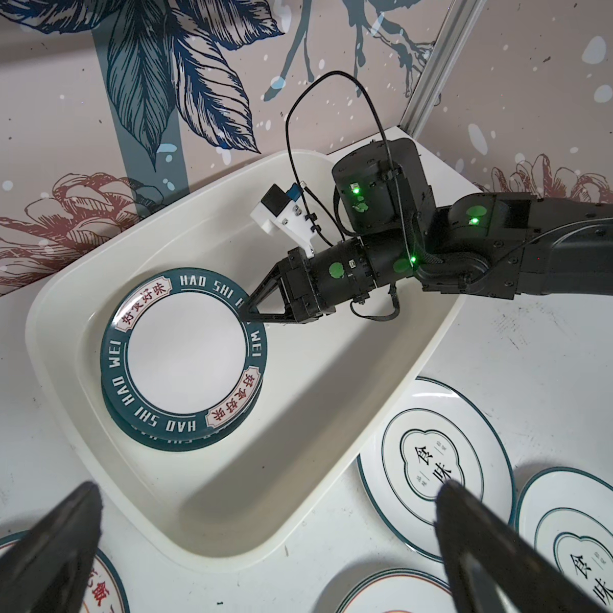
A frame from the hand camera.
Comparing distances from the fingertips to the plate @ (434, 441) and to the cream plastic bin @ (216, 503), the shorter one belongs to the cream plastic bin.
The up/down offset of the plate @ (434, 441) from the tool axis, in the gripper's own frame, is 23.6 cm down.
